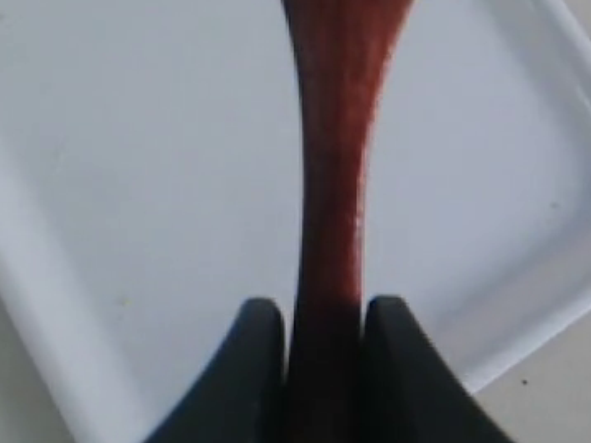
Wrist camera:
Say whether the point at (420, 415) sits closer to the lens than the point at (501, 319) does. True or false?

true

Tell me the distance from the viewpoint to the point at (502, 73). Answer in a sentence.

The camera is 266 millimeters from the point at (502, 73).

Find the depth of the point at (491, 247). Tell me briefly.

256 millimeters.

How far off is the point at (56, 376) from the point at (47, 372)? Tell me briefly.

Looks like 3 millimeters.

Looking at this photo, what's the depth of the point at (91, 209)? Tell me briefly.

Around 246 millimeters.

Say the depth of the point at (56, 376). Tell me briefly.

About 235 millimeters from the camera.

